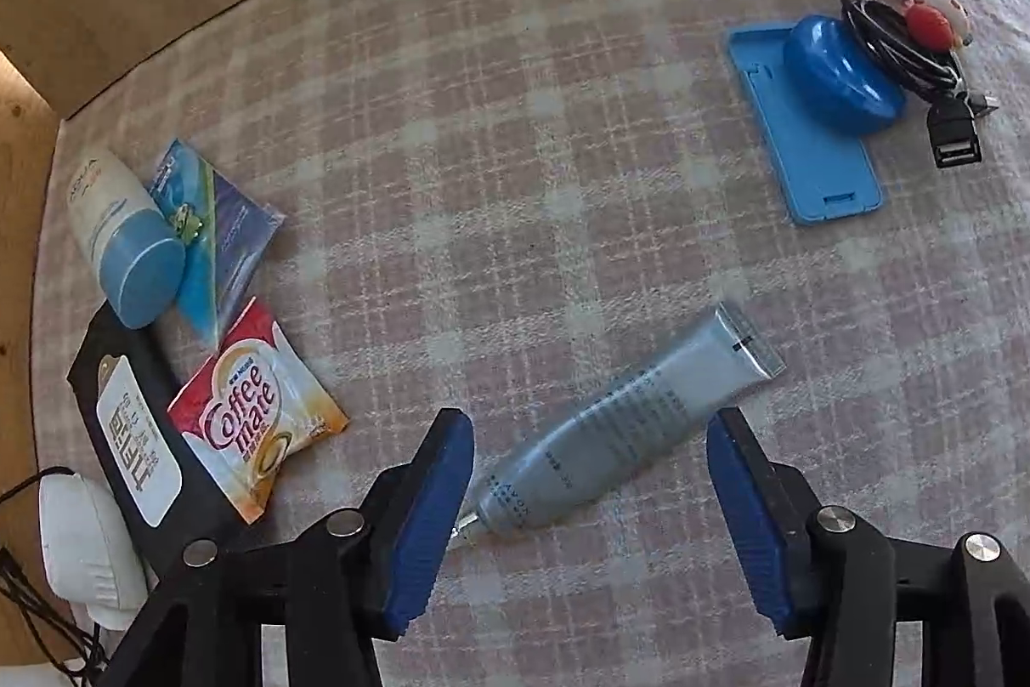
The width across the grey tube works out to 0.9 in.
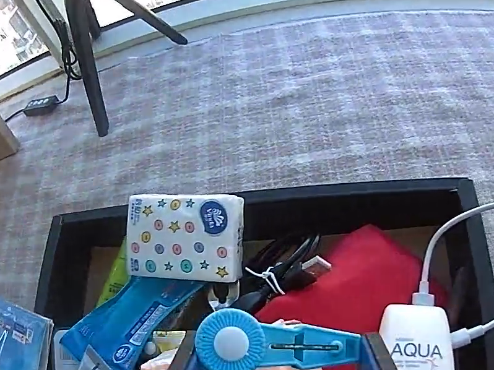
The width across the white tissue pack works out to 1.9 in.
